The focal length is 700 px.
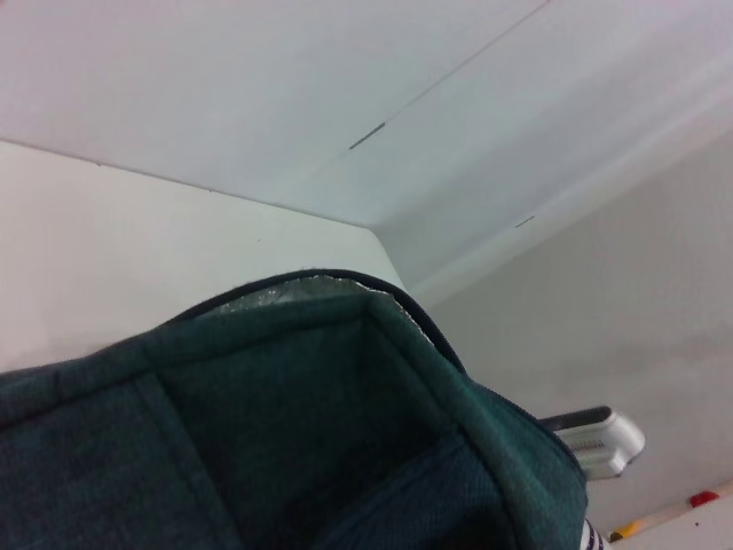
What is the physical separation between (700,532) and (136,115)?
3.916 ft

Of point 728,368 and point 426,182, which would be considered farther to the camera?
point 728,368

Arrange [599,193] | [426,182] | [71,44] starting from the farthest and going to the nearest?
[599,193], [426,182], [71,44]

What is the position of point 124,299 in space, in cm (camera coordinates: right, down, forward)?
(-15.5, 1.4, 46.2)

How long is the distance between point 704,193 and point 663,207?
0.077 metres

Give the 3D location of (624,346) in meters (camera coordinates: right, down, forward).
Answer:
(0.540, 0.139, 1.430)

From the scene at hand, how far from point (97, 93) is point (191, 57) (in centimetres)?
6.2

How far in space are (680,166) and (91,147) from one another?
1.211 meters

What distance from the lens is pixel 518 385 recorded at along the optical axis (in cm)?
150.6

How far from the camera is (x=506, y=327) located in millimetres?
1509

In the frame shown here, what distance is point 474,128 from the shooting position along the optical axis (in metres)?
0.765

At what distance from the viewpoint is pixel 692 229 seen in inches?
54.21

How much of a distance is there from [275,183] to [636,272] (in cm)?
98.0

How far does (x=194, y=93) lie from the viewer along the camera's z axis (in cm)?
48.3

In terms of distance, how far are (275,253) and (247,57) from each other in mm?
241

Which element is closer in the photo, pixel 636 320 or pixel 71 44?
pixel 71 44

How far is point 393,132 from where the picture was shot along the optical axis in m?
0.683

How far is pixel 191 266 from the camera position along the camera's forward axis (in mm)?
548

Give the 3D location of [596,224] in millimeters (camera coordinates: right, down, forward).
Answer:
(485, -112, 1438)

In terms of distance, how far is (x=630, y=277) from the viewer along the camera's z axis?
142.1cm

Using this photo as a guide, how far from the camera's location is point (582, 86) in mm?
786

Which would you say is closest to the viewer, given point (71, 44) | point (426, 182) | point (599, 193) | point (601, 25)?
point (71, 44)

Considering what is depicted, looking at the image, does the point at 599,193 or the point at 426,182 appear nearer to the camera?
the point at 426,182
